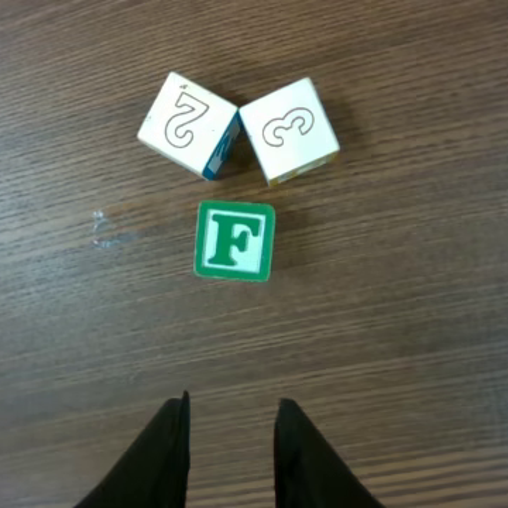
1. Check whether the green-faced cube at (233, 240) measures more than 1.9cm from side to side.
Yes
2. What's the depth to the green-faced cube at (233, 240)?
17.6cm
